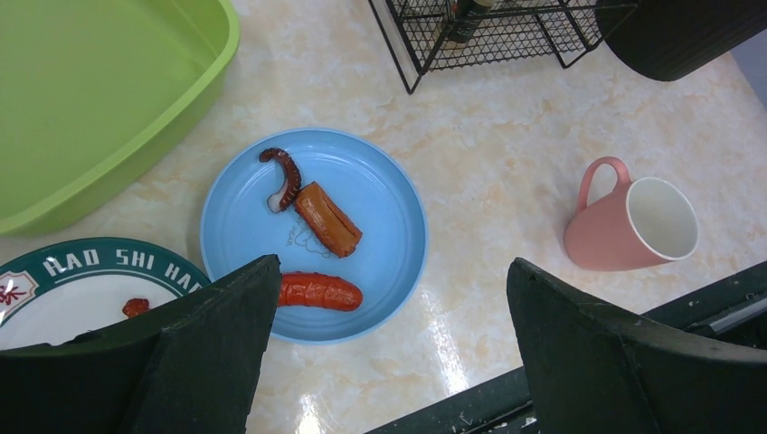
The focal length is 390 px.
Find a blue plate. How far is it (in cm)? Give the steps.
Pixel: (246, 232)
Opposite edges: (234, 158), (400, 307)
Apparent span = √((400 − 234)² + (307 − 158)²) = 223 px
Actual span ≈ 19.9 cm
Distance = focal length × actual span / apparent span = 390 × 19.9 / 223 = 34.8 cm
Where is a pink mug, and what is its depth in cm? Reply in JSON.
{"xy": [632, 232], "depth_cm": 34.3}
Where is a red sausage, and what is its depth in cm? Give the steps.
Pixel: (312, 289)
Opposite edges: (319, 307), (322, 274)
Apparent span = √((322 − 319)² + (307 − 274)²) = 33 px
Actual span ≈ 2.7 cm
Distance = focal length × actual span / apparent span = 390 × 2.7 / 33 = 31.9 cm
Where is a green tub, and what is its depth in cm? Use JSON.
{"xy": [113, 63], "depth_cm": 36.7}
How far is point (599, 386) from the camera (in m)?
0.083
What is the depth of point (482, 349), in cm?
37.9
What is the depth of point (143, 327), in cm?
8.0
